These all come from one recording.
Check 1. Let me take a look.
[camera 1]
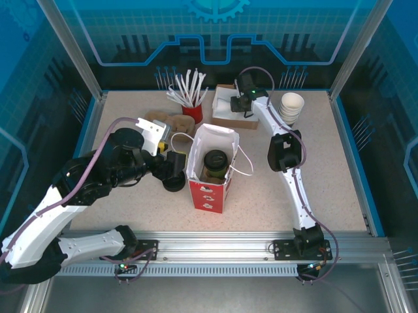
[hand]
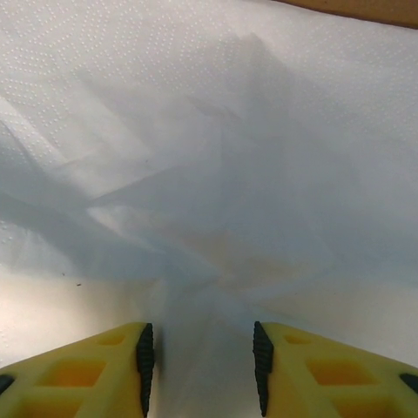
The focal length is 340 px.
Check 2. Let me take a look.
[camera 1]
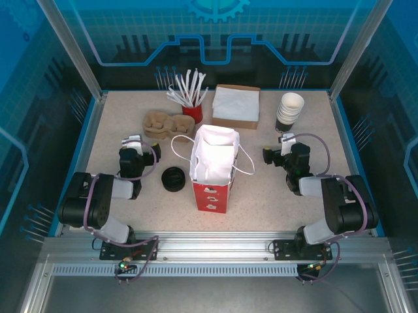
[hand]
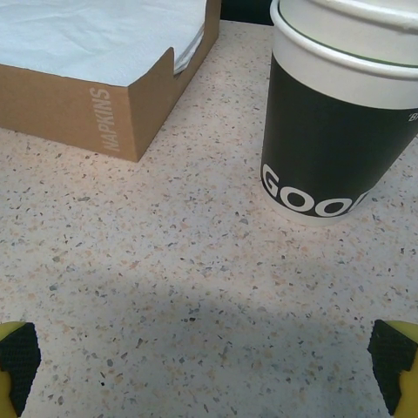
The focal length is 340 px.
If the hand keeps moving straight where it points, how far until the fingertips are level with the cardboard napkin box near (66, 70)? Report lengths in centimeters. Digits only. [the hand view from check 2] 17.3
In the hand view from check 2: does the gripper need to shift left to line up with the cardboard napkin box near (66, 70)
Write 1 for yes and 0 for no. 1
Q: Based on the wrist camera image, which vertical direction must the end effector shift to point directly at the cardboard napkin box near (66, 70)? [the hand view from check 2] up
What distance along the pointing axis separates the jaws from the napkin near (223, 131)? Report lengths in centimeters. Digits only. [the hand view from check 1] 4.0
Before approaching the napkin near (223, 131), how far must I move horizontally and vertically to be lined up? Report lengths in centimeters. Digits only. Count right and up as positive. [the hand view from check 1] [0.6, 4.8]
